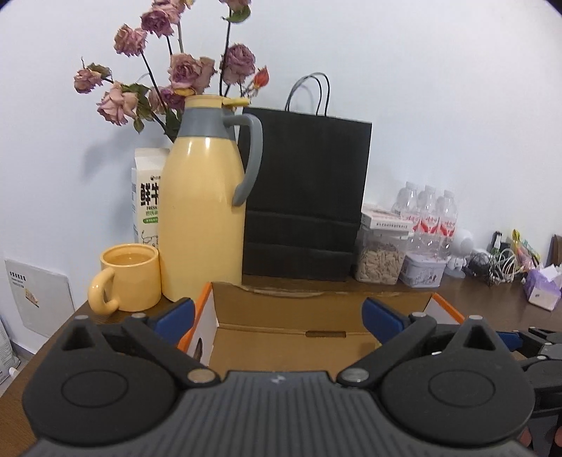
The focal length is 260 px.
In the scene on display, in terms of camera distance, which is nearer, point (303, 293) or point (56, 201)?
point (303, 293)

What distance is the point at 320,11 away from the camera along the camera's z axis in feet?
1.553

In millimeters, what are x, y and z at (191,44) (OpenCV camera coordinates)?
(-212, -463, 489)

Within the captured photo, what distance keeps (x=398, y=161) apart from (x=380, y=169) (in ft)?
0.185

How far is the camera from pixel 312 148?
475mm

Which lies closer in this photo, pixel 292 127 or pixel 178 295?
pixel 178 295

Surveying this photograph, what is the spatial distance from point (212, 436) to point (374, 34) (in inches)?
29.86

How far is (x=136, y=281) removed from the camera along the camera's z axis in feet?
1.077

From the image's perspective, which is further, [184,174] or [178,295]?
[178,295]

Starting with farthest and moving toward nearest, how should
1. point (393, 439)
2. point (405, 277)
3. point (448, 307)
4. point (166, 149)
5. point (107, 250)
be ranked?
point (405, 277), point (166, 149), point (107, 250), point (448, 307), point (393, 439)

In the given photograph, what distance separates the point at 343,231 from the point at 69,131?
0.773m

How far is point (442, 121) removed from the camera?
0.559 metres

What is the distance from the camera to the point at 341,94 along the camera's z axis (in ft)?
1.777

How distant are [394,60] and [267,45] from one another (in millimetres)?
324

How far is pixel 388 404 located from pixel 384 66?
0.701 m

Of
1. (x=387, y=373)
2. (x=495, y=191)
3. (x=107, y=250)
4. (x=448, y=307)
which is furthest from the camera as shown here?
(x=495, y=191)

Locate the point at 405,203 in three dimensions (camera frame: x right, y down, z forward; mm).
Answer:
(314, -78, 594)

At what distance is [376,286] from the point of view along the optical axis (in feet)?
1.709

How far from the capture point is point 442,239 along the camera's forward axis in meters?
0.592

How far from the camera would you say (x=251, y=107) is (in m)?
0.460

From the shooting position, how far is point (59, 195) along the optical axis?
0.568m

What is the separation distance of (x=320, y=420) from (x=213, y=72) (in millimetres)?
459

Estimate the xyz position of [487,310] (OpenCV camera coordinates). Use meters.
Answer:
(0.454, 0.165, 0.421)
